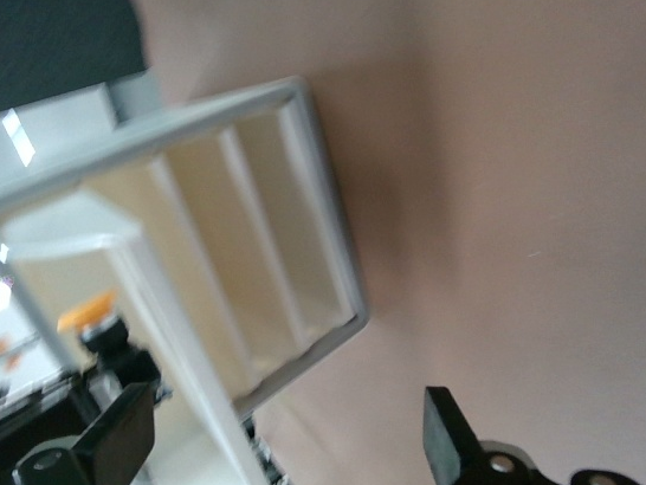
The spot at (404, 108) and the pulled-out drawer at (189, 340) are 22.7 centimeters apart.
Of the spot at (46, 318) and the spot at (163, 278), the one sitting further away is the spot at (46, 318).
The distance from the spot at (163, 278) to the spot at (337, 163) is 22.5 centimeters.
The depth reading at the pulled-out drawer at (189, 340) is 30.6 centimeters.
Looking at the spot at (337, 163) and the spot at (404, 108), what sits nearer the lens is the spot at (404, 108).
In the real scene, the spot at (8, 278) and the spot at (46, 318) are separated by 4.2 centimeters, point to point.
